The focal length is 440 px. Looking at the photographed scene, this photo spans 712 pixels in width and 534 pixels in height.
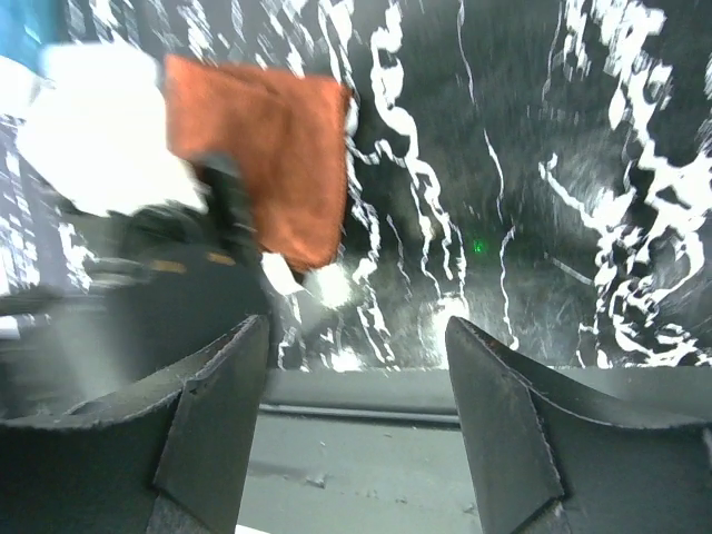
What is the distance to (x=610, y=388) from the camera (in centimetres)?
25.1

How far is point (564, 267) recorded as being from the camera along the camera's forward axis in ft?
0.834

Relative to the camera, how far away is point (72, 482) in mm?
53

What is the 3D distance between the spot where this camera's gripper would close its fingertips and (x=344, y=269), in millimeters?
188

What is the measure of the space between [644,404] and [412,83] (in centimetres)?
24.0

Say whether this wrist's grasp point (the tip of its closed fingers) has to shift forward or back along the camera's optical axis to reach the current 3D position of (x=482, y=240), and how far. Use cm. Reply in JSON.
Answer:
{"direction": "forward", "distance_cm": 12.8}

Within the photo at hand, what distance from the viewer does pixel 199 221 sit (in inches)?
8.83

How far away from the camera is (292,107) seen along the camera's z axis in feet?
1.068

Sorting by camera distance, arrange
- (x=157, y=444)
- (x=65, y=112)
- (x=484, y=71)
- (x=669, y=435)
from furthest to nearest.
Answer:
(x=484, y=71), (x=65, y=112), (x=157, y=444), (x=669, y=435)

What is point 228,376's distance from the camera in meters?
0.107

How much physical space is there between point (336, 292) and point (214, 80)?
0.177m

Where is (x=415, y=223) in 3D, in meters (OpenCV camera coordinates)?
(0.038, -0.033, 0.299)

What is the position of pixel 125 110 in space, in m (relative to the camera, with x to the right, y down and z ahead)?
(-0.096, -0.066, 0.176)

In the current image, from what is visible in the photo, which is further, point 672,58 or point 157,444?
point 672,58

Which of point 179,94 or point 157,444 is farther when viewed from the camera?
point 179,94

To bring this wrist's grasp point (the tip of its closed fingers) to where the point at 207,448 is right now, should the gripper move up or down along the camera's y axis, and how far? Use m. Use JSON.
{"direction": "down", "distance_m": 0.018}

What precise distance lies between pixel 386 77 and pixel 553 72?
0.107 meters

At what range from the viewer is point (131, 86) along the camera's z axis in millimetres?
180

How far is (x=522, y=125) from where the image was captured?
25.5 cm

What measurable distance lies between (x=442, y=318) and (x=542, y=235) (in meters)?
0.086

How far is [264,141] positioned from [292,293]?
0.405 feet

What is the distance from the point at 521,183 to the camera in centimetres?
26.0

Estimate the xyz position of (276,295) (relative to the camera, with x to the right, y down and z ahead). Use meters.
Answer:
(-0.073, 0.020, 0.377)

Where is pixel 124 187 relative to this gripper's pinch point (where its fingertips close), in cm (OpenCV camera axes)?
(-11.5, -6.1, 6.4)

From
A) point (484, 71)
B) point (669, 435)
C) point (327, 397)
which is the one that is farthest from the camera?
point (327, 397)

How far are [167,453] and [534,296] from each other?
0.237m

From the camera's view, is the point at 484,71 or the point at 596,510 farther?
the point at 484,71
